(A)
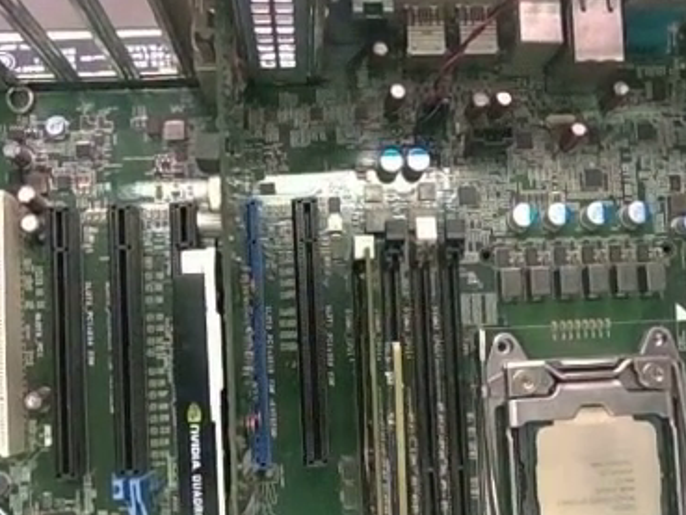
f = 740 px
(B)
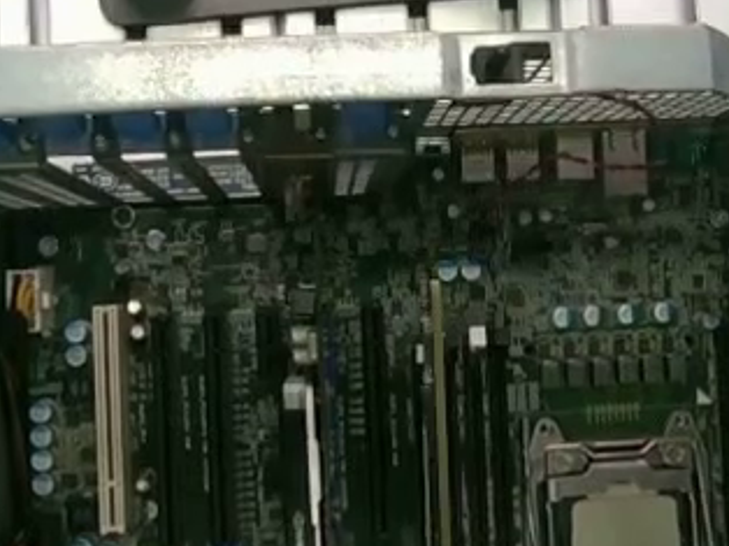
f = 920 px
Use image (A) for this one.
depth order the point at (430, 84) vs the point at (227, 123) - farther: point at (430, 84)
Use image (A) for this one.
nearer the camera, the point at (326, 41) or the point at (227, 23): point at (227, 23)
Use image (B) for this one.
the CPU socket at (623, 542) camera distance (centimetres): 35.9
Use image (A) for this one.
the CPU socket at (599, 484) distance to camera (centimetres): 24.1
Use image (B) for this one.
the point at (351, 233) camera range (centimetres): 36.8
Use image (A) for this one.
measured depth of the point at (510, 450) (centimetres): 24.4
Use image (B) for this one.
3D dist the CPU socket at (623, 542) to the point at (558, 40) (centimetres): 22.0
